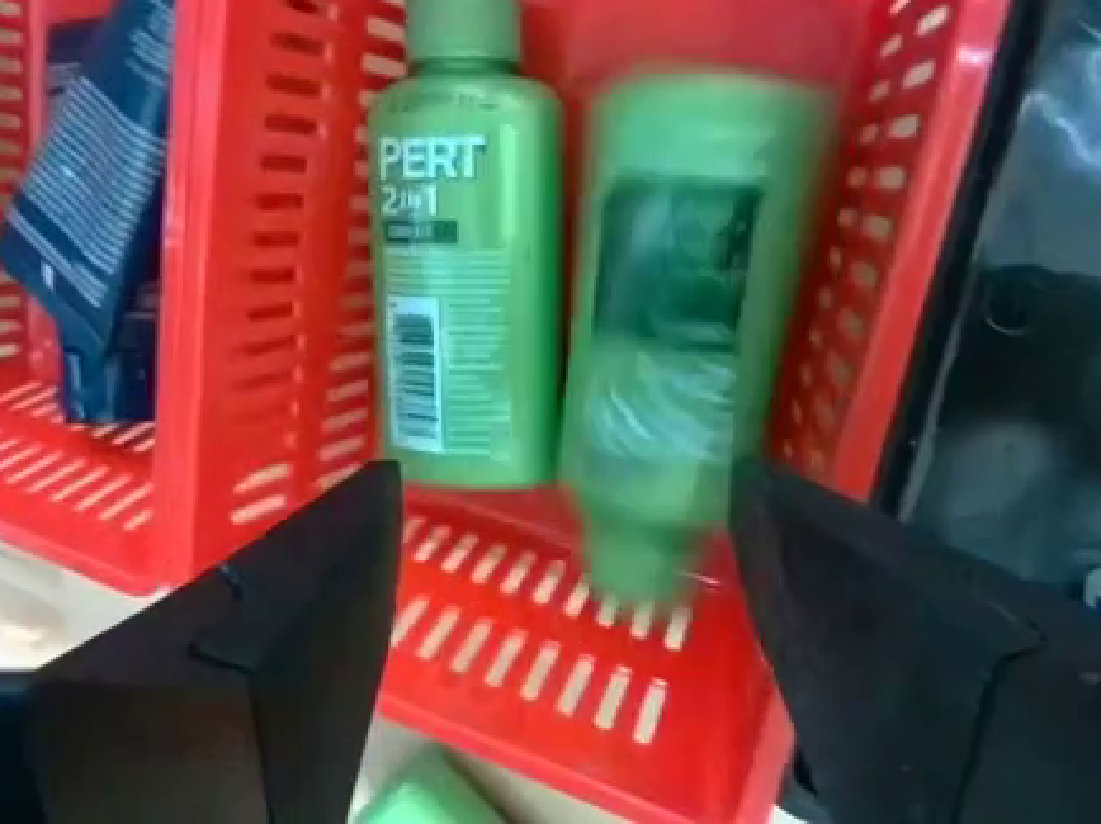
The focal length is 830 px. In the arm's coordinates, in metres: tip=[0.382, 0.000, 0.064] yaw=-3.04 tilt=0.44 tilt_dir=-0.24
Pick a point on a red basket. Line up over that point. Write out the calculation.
Red basket: at (891, 216)
Going straight down, the gripper lands at: (660, 426)
Error right in the picture ≈ 0.034 m
Error up in the picture ≈ 0.038 m
Picture right, in the arm's axes = (cos(yaw), sin(yaw)) = (cos(-3.04), sin(-3.04)) = (-0.995, -0.101)
Picture up, in the arm's axes = (-sin(yaw), cos(yaw)) = (0.101, -0.995)
Move = error right × picture right + error up × picture up = 0.034 × (-0.995, -0.101) + 0.038 × (0.101, -0.995) = (-0.030, -0.041) m
Goal = tip + move = (0.382, 0.000) + (-0.030, -0.041) = (0.352, -0.041) m
Length of the move = √((-0.030)² + (-0.041)²) = 0.051 m
Lined up to begin with (within 0.02 m)? 0.051 ≥ 0.02, so no
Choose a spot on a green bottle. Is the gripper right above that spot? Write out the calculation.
Green bottle: at (660, 320)
Going straight down, the gripper lands at: (660, 426)
Error right in the picture ≈ 0.000 m
Error up in the picture ≈ 0.019 m
Picture right, in the arm's axes = (cos(yaw), sin(yaw)) = (cos(-3.04), sin(-3.04)) = (-0.995, -0.101)
Picture up, in the arm's axes = (-sin(yaw), cos(yaw)) = (0.101, -0.995)
Move = error right × picture right + error up × picture up = 0.000 × (-0.995, -0.101) + 0.019 × (0.101, -0.995) = (0.002, -0.019) m
Goal = tip + move = (0.382, 0.000) + (0.002, -0.019) = (0.384, -0.019) m
Length of the move = √(0.002² + (-0.019)²) = 0.019 m
Lined up (within 0.02 m)? 0.019 < 0.02, so yes
